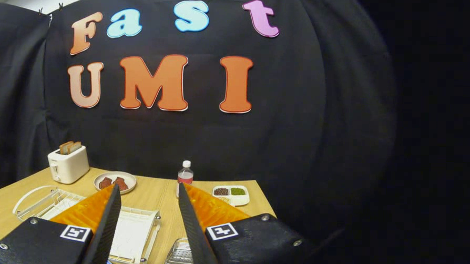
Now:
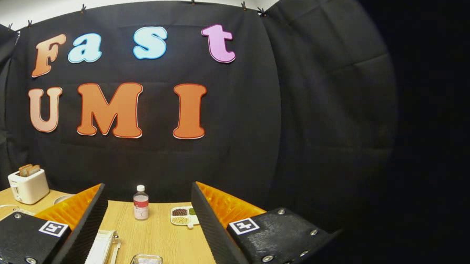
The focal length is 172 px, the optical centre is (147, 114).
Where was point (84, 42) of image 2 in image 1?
[122, 17]
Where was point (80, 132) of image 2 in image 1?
[123, 106]
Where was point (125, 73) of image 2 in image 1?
[168, 46]
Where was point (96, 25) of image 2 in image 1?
[132, 1]
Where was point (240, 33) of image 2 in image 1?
[280, 10]
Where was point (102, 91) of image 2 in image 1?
[145, 64]
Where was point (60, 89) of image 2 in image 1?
[101, 64]
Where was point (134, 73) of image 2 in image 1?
[178, 45]
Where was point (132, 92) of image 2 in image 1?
[177, 64]
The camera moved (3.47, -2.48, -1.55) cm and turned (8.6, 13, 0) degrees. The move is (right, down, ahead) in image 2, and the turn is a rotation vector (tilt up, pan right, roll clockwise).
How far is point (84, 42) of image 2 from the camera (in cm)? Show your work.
Match in image 1: (122, 17)
Lens distortion: too large to triangulate
Depth ≈ 88.9 cm
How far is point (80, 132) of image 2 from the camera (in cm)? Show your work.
Match in image 1: (123, 106)
Lens distortion: too large to triangulate
Depth ≈ 84.2 cm
